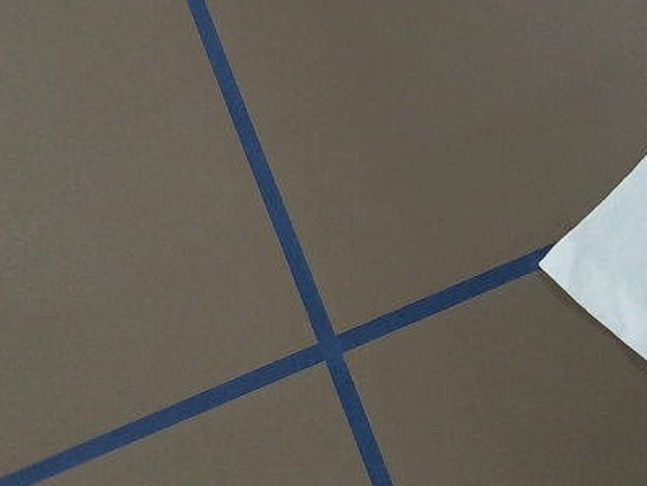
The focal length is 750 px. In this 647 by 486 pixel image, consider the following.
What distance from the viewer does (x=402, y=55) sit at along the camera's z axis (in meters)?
0.422

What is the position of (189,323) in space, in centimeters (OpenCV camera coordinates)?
(-7.2, 4.3, 41.8)

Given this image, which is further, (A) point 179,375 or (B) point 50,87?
(B) point 50,87

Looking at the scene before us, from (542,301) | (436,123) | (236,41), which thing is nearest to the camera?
(542,301)

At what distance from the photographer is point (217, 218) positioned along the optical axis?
42.5 centimetres

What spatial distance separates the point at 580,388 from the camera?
37.8 centimetres

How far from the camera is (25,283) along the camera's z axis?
437 mm

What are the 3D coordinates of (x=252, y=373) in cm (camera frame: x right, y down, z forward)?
(-3.7, 6.9, 40.8)

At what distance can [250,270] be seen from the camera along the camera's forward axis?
0.417m

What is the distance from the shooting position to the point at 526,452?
0.378 m

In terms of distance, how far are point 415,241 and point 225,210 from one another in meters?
0.108

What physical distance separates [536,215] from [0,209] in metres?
0.302

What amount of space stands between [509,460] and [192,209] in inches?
8.54

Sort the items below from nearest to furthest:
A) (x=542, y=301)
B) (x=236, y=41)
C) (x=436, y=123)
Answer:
(x=542, y=301) < (x=436, y=123) < (x=236, y=41)

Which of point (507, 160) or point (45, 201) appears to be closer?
point (507, 160)

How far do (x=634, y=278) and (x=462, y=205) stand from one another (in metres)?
0.098

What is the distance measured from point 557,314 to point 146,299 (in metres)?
0.222

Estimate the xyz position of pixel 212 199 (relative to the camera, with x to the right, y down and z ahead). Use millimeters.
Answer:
(-62, -25, 427)

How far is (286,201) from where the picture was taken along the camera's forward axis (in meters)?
0.420

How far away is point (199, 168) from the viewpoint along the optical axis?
431 millimetres

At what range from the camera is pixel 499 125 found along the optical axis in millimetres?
407

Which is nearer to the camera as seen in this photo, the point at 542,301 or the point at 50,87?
the point at 542,301
